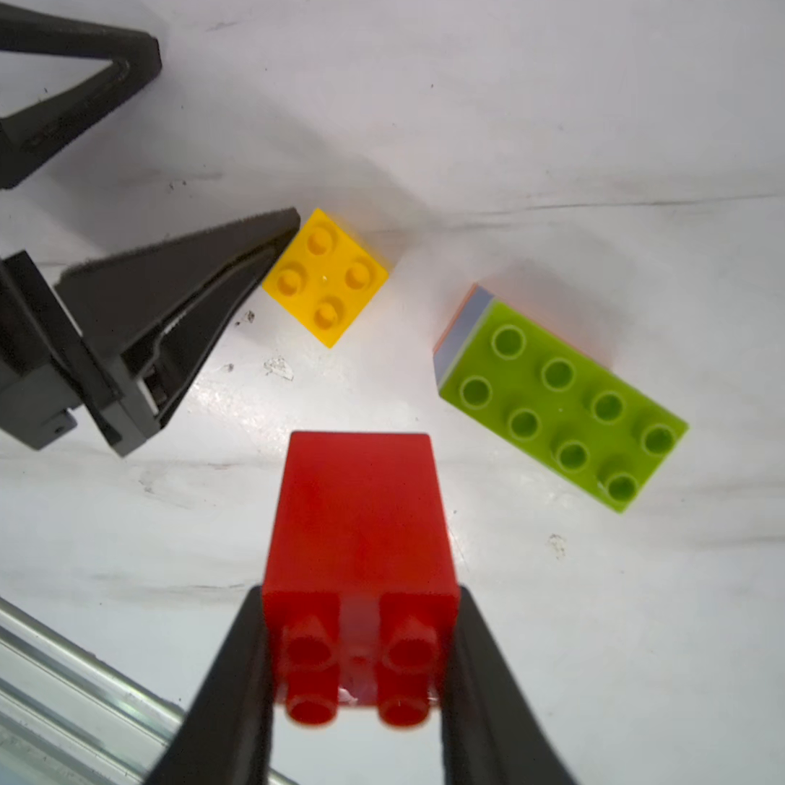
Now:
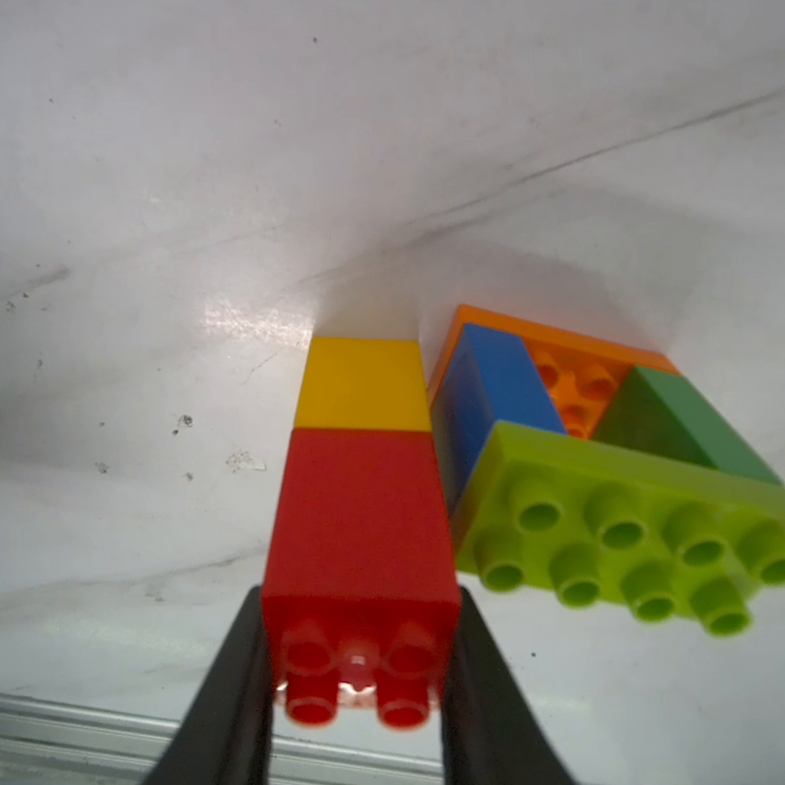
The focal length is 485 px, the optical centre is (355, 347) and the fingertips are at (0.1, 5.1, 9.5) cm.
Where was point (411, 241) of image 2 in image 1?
[454, 227]
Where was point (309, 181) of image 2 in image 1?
[401, 167]
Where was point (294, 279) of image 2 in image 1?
[369, 229]
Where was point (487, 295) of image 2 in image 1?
[495, 281]
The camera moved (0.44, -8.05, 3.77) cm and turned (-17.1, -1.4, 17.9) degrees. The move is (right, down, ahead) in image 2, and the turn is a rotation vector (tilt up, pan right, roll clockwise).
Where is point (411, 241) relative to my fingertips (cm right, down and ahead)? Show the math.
In image 1: (454, 227)
Lens distortion: small
With the camera's turn undone = (454, 227) rotated by (17.1, 1.4, -17.9) degrees = (409, 25)
Parallax in y = 25 - 241 = -216 px
Pixels from centre = 25 - 347 = -322 px
Depth = (focal length × move down - pixels from centre × move ahead) / parallax = (485 × (-8.05) - (-322) × 3.77) / (-216) = (-3904.25 - (-1213.94)) / (-216) = -2690.31 / (-216) = 12.5 cm
Right of the camera = (x - centre x) × depth / focal length = (411 - 355) × 12.5 / 485 = 1.4 cm
Down from the camera = (y - centre y) × depth / focal length = (241 - 347) × 12.5 / 485 = -2.7 cm
From the fingertips = (right, down, depth) - fingertips = (1.4, -2.7, 12.5) - (0.1, 5.1, 9.5) = (1.3, -7.8, 3.0) cm
Between the fingers? no
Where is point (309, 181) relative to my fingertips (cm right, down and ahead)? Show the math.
In image 1: (401, 167)
Lens distortion: small
With the camera's turn undone = (401, 167) rotated by (17.1, 1.4, -17.9) degrees = (329, -32)
Parallax in y = -32 - 181 = -213 px
Pixels from centre = -32 - 347 = -379 px
Depth = (focal length × move down - pixels from centre × move ahead) / parallax = (485 × (-8.05) - (-379) × 3.77) / (-213) = (-3904.25 - (-1428.83)) / (-213) = -2475.42 / (-213) = 11.6 cm
Right of the camera ≈ -1.1 cm
Down from the camera ≈ -3.7 cm
From the fingertips = (right, down, depth) - fingertips = (-1.1, -3.7, 11.6) - (0.1, 5.1, 9.5) = (-1.2, -8.8, 2.1) cm
Between the fingers? no
